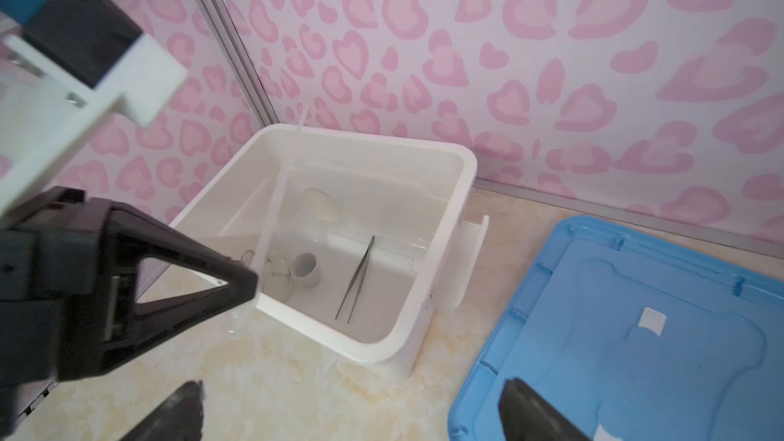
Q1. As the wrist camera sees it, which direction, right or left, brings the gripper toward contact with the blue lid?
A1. right

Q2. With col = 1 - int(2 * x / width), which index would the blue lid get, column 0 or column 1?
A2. column 0

